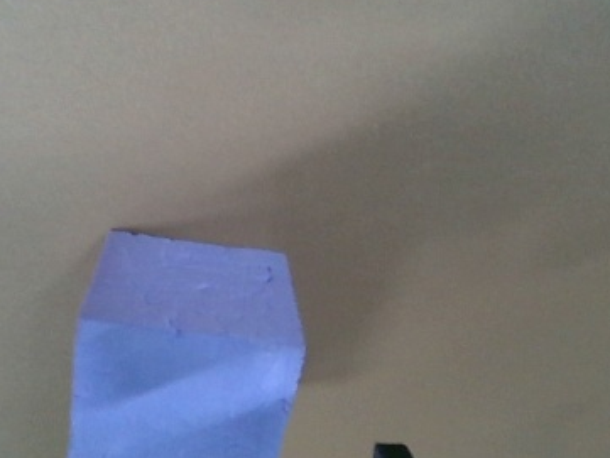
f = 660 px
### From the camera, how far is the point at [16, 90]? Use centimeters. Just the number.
19.4

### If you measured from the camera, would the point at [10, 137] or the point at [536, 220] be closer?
point at [10, 137]

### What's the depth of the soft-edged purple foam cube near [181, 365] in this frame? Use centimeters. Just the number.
17.4

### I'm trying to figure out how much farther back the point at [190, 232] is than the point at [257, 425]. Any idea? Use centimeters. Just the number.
3.6

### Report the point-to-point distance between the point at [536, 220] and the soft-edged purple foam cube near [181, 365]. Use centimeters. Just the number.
13.5

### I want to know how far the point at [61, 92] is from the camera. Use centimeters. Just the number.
19.6

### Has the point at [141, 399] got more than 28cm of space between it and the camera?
no

